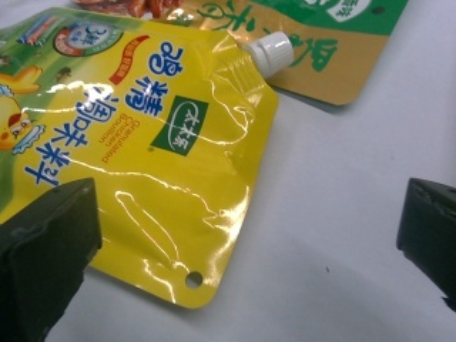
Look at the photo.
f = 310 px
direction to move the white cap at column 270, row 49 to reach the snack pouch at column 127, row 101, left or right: left
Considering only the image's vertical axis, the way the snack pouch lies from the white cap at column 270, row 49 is down.
